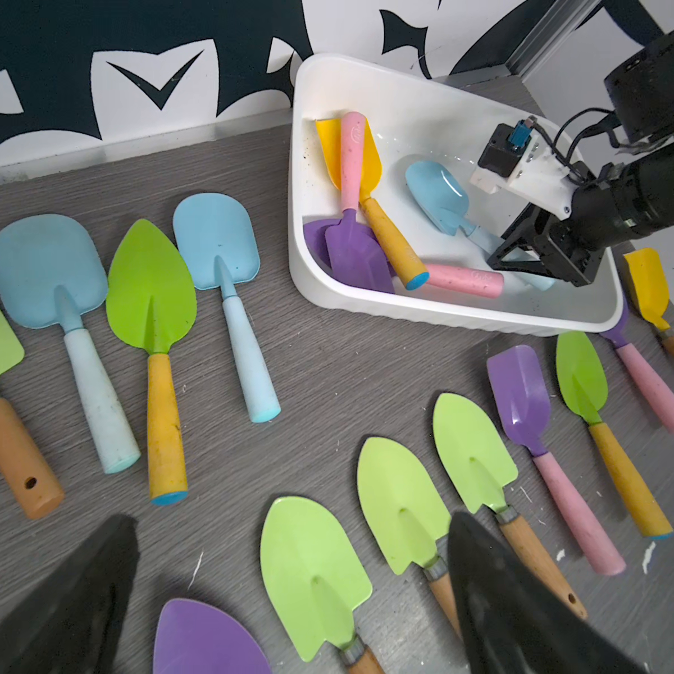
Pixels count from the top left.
How far is the wooden handle at (8,441) beyond where the jaws currently end, along the gripper axis in centimeters? Digits only. -> 12.2
How far does the blue shovel at (45,268) sit to either side of the jaws in centimeters? -> 18.5 left
if the hand moves 50 cm straight ahead, does it still fall short of the blue shovel at (45,268)
Write 1 for yes and 0 for no. -> 0
